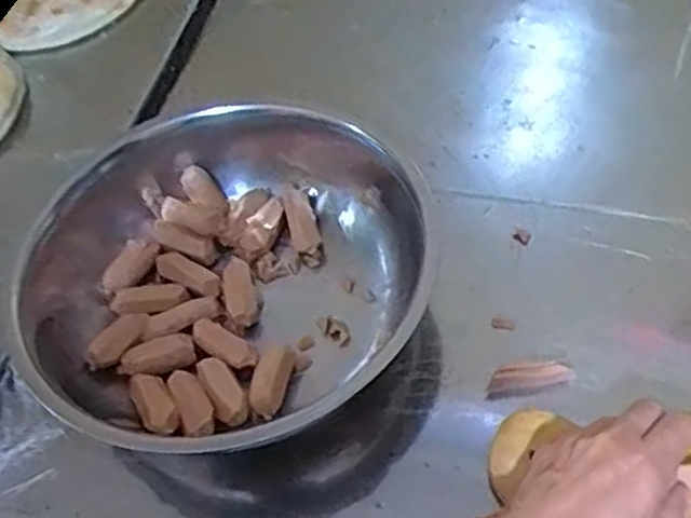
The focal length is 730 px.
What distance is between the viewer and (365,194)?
0.53 m

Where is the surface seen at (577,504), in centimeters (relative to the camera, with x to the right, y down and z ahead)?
(10.9, 11.6, 34.0)

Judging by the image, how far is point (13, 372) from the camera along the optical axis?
0.49 metres

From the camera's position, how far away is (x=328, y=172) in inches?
21.74

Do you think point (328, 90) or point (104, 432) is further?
point (328, 90)

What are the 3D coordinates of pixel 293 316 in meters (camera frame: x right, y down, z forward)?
(-0.036, 0.040, 0.511)

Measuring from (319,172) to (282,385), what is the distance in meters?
0.17

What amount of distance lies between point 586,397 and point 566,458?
0.11 m

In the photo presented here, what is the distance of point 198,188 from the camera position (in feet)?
1.82

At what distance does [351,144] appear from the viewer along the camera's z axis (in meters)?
0.53

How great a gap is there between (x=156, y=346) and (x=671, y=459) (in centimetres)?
31.6

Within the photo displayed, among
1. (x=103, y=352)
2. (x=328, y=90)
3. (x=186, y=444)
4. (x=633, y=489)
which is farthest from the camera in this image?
(x=328, y=90)

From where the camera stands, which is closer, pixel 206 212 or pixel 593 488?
pixel 593 488

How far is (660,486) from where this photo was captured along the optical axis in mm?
349

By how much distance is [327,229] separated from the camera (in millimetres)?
541

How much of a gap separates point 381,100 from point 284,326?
383 millimetres

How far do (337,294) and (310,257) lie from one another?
0.03m

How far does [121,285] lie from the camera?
531mm

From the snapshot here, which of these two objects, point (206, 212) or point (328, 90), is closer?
point (206, 212)

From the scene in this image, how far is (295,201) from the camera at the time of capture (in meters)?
0.55

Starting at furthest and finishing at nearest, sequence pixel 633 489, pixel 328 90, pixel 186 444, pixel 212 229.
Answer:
pixel 328 90, pixel 212 229, pixel 186 444, pixel 633 489

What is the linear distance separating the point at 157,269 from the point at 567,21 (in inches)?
18.01

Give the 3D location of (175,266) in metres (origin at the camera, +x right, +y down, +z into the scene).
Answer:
(-0.120, 0.005, 0.524)
